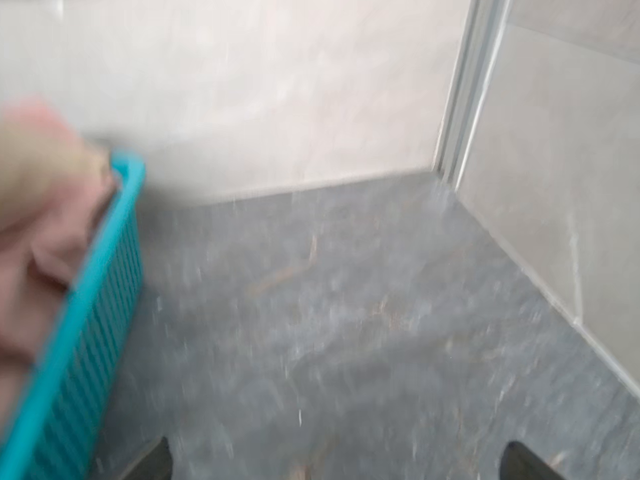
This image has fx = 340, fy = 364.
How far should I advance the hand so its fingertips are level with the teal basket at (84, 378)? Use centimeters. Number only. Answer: 9.6
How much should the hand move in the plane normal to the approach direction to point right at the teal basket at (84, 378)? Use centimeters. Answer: left: 15.6 and down: 6.7
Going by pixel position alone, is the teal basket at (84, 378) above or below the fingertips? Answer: above
